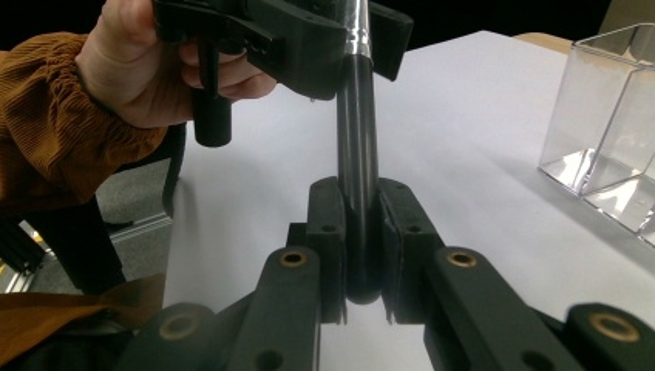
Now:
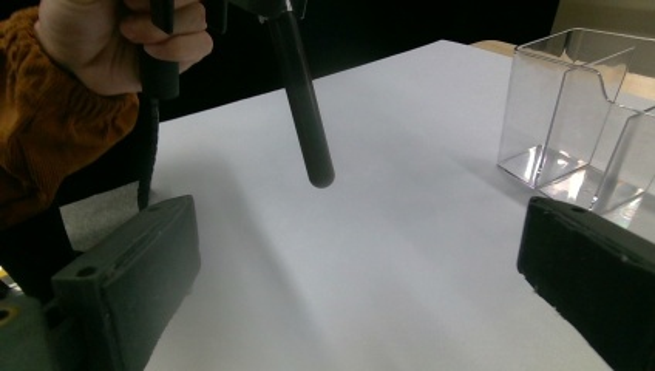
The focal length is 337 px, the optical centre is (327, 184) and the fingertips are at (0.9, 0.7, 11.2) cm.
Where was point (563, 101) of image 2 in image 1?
[624, 104]
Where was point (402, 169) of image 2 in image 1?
[435, 166]
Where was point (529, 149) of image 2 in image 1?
[574, 153]
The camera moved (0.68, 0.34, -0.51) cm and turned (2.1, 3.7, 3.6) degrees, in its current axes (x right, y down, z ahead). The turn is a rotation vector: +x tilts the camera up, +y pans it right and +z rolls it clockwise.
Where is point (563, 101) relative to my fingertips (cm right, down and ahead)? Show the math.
In image 1: (624, 104)
Lens distortion: small
With the camera's turn undone = (624, 104) rotated by (-2.1, -3.7, -3.6) degrees = (580, 104)
Parallax in x = 580 - 563 = 17 px
Pixels from centre = 580 - 327 = 253 px
Depth = (focal length * move right - pixels from centre * move ahead) / parallax = (337 * 0.68 - 253 * (-0.51)) / 17 = (229.16 - (-129.03)) / 17 = 358.19 / 17 = 21.1 cm
Right of the camera ≈ 15.0 cm
Down from the camera ≈ -5.3 cm
Offset = (right, down, depth) - fingertips = (15.0, -5.3, 21.1) - (0.9, 0.7, 11.2) = (14.1, -6.0, 9.9) cm
Between the fingers? no
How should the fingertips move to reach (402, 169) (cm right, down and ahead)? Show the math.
In image 1: (435, 166)
Lens distortion: small
With the camera's turn undone = (435, 166) rotated by (-2.1, -3.7, -3.6) degrees = (410, 173)
Parallax in x = 410 - 402 = 8 px, too small to triangulate
Depth by eye ≈ 31.0 cm
Right of the camera = (x - centre x) * depth / focal length = (402 - 327) * 31.0 / 337 = 6.9 cm
Down from the camera = (y - centre y) * depth / focal length = (169 - 184) * 31.0 / 337 = -1.4 cm
Offset = (right, down, depth) - fingertips = (6.9, -1.4, 31.0) - (0.9, 0.7, 11.2) = (6.0, -2.1, 19.8) cm
Between the fingers? no
